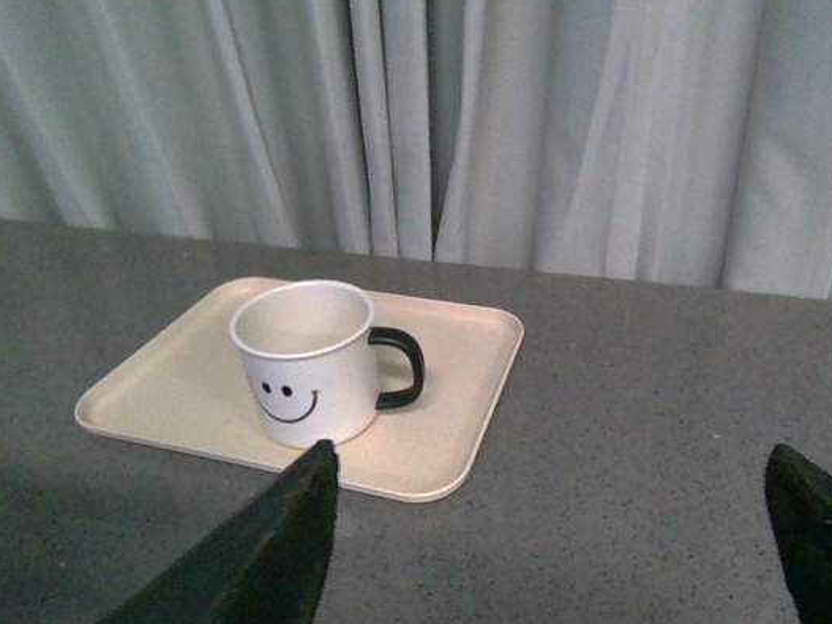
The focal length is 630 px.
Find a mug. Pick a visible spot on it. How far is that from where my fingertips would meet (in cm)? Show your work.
Where the fingertips would meet: pixel (550, 461), depth ≈ 10.0 cm
Mug: pixel (305, 337), depth ≈ 48.1 cm
Forward = object depth - fingertip depth = 48.1 - 10.0 = 38.1 cm
Right of the fingertips ≈ -15.7 cm
Down from the fingertips ≈ -1.0 cm
Total distance = √(forward² + right² + down²) = √(38.1² + (-15.7)² + (-1.0)²) = 41.2 cm
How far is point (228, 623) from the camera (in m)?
0.07
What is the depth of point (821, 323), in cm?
58.7
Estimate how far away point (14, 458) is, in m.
0.44
